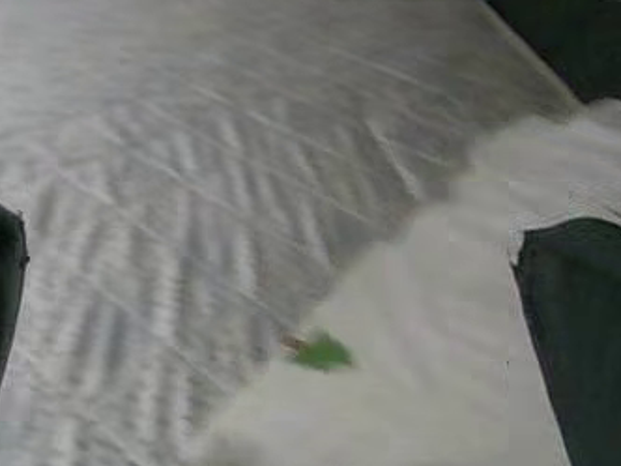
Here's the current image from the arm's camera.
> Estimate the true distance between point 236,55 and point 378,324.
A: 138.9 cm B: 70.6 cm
B
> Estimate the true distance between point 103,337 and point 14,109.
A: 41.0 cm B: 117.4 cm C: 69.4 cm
A
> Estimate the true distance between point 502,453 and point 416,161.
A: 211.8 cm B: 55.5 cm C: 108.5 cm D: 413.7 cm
B
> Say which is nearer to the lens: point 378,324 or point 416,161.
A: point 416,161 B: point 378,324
B
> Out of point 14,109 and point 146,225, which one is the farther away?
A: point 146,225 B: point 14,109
B
